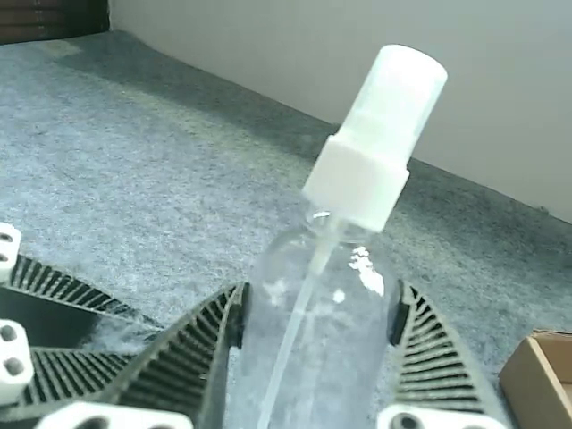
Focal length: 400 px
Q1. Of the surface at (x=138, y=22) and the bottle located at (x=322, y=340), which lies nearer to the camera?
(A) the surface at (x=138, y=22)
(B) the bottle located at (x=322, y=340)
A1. B

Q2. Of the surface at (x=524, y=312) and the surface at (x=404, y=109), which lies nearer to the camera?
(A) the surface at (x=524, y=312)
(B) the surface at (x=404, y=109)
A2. B

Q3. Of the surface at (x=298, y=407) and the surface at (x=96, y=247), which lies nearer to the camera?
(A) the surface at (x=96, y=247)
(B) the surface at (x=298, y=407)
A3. B

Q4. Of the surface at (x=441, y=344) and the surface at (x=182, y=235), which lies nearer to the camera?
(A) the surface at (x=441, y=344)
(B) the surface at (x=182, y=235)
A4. A

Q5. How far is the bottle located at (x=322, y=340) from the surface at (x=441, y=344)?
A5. 2.9 cm

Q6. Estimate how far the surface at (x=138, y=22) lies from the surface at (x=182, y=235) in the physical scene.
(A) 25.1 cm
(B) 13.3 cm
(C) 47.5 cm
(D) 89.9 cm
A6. C

